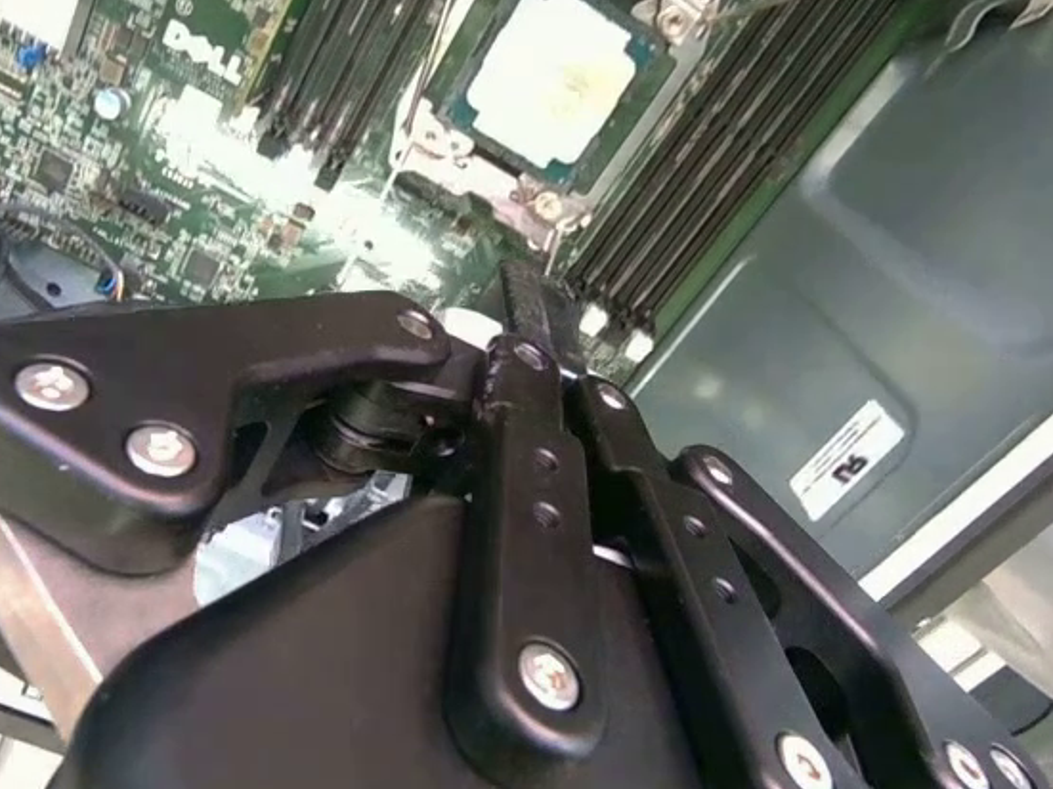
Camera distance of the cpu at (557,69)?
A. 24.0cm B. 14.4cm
A
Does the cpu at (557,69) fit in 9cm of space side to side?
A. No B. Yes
B
